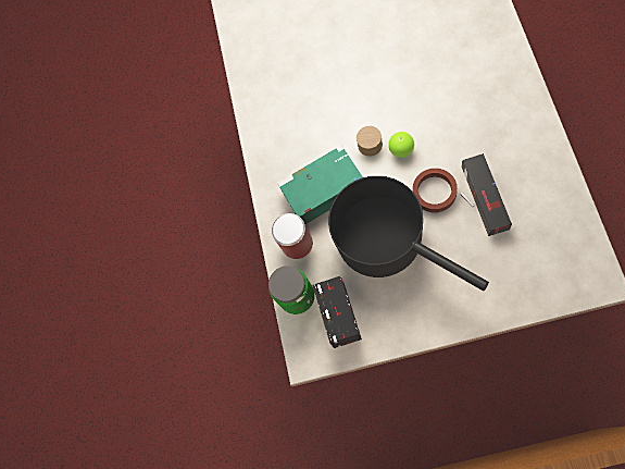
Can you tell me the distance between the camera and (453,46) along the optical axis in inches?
62.22

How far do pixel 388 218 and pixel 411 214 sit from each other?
0.05 metres

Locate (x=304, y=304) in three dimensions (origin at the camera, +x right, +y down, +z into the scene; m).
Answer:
(-0.016, 0.149, 1.377)

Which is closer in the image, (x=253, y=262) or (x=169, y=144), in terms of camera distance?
(x=253, y=262)

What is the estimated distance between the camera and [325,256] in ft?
4.80

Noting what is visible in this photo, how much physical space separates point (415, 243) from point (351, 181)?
22.5 centimetres

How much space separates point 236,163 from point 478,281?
4.340 ft

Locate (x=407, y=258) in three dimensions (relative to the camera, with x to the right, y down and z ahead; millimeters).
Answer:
(200, 51, 1356)

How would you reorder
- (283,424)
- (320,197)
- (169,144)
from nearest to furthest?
(320,197), (283,424), (169,144)

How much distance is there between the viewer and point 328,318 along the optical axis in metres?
1.34

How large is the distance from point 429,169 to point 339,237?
0.849ft

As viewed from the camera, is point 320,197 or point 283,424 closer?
point 320,197

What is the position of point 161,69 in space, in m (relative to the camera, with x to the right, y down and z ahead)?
(-0.600, -0.657, 2.557)

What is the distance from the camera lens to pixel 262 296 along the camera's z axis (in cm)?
219.3

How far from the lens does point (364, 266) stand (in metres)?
1.34

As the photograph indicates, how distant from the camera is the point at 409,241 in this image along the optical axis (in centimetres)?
143.9

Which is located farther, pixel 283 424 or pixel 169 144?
pixel 169 144

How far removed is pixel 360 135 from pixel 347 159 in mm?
76

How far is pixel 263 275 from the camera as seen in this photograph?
2.22 meters

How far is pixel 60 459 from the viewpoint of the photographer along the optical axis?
2.13 m

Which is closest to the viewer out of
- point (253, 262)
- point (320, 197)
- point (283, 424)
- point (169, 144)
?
point (320, 197)

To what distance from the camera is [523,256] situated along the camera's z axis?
1391mm

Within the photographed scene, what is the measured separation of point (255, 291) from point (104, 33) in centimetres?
130.3
